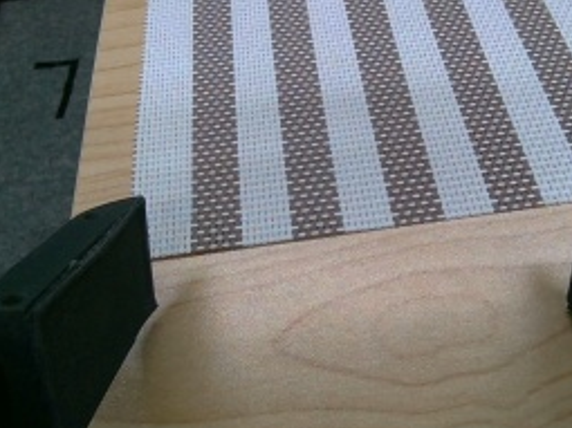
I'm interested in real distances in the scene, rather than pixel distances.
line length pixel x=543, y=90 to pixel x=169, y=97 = 98 mm
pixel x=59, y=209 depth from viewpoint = 901 mm
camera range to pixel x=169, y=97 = 132 mm
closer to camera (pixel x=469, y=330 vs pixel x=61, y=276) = pixel x=61, y=276
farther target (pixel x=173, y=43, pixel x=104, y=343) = pixel x=173, y=43
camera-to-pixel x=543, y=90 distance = 119 mm
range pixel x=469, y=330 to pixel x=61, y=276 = 74 mm
